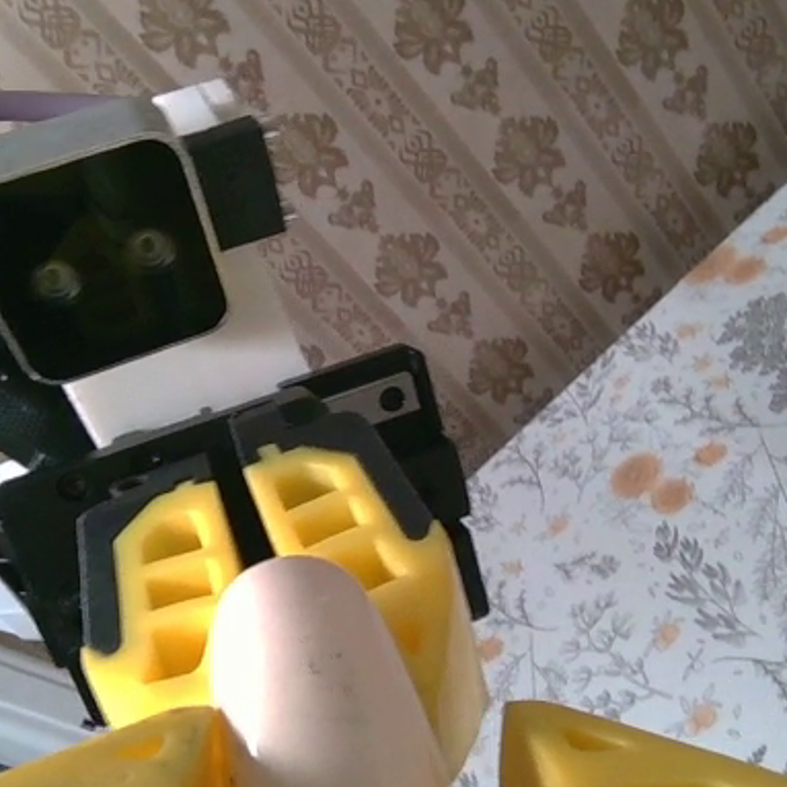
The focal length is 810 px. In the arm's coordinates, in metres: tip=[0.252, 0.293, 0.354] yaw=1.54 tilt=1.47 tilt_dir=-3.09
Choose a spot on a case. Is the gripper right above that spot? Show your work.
Case: at (331, 705)
Where the gripper would land: (365, 740)
Offset right in the picture ≈ 0.006 m, ignoring height (the point only appears left of the landing spot because of the viewpoint)
Offset up in the picture ≈ -0.007 m, ignoring height (the point only appears above the landing spot because of the viewpoint)
Picture right, in the arm's axes = (cos(yaw), sin(yaw)) = (cos(1.54), sin(1.54)) = (0.031, 1.000)
Picture up, in the arm's axes = (-sin(yaw), cos(yaw)) = (-1.000, 0.031)
Move = offset right × picture right + offset up × picture up = 0.006 × (0.031, 1.000) + (-0.007) × (-1.000, 0.031) = (0.007, 0.006) m
Target = tip + move = (0.252, 0.293) + (0.007, 0.006) = (0.259, 0.299) m
Length of the move = √(0.007² + 0.006²) = 0.009 m
Lined up (within 0.02 m)? 0.009 < 0.02, so yes
